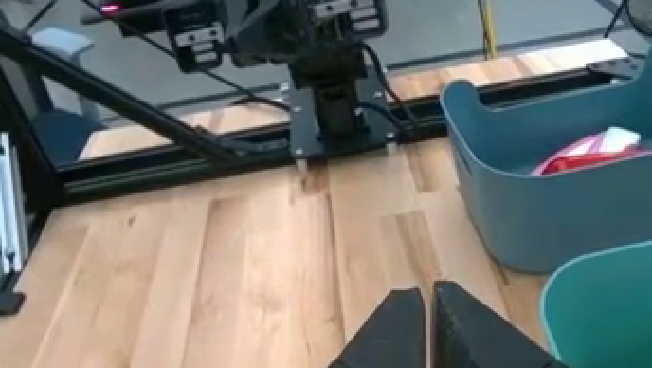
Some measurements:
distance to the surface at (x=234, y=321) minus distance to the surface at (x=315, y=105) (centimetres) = -17.1
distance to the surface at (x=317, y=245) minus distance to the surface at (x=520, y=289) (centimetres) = 10.0
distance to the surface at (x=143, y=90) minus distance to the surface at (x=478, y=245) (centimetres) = 257.2
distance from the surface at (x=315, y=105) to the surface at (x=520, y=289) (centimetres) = 32.6
